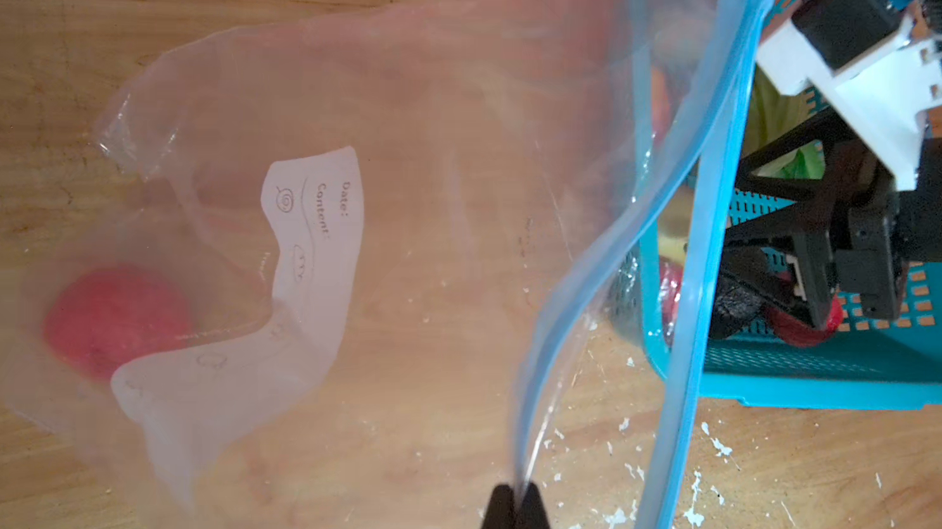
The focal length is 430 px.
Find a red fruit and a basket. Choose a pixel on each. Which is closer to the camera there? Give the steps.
Red fruit: pixel (119, 317), depth ≈ 26.4 cm
Basket: pixel (904, 365), depth ≈ 31.4 cm
Depths: 26.4 < 31.4
Closer: red fruit
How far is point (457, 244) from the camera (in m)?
0.331
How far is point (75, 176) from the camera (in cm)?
27.6
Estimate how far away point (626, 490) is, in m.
0.322
